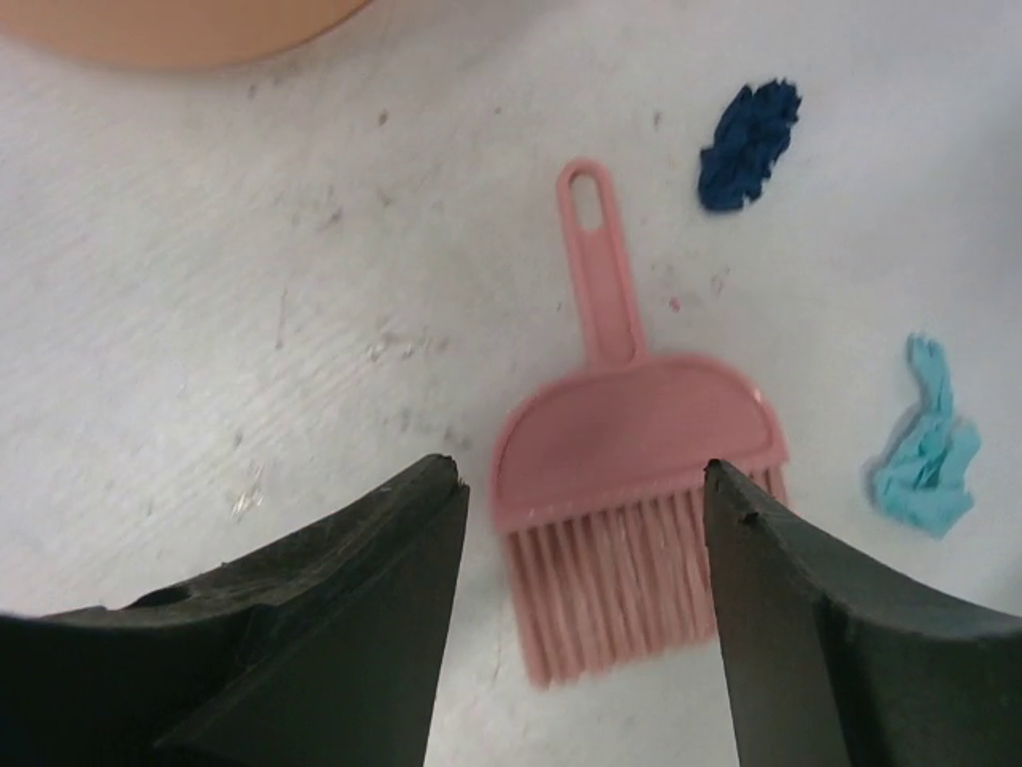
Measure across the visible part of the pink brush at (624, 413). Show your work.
Actual size ≈ 19.5 cm
Endpoints: (571, 163), (674, 647)
Size in the image = sqrt((674 - 571)^2 + (647 - 163)^2) = 495 px
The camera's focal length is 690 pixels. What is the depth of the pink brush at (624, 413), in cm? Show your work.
Distance = focal length * actual size / size in the image = 690 * 19.5 / 495 = 27.2 cm
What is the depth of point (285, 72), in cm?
24.8
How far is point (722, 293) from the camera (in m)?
0.28
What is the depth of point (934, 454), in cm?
29.3
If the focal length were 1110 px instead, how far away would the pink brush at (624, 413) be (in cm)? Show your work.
Distance = focal length * actual size / size in the image = 1110 * 19.5 / 495 = 43.7 cm
